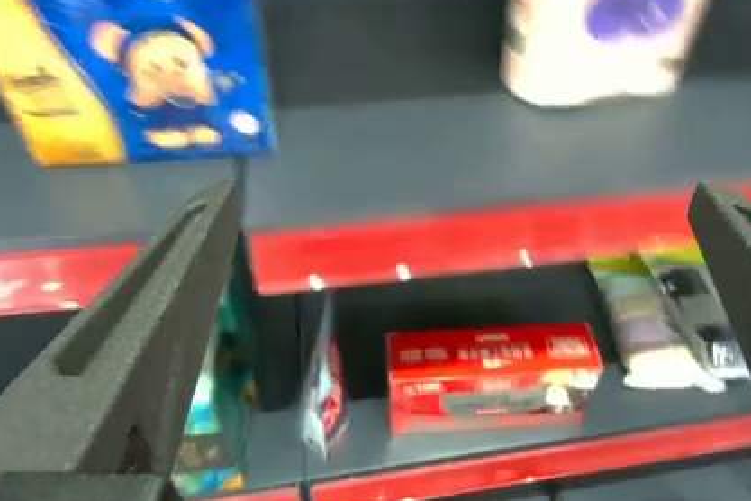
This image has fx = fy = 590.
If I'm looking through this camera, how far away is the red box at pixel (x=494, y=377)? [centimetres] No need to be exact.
around 66 cm
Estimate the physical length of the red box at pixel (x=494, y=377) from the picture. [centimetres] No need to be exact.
around 24 cm
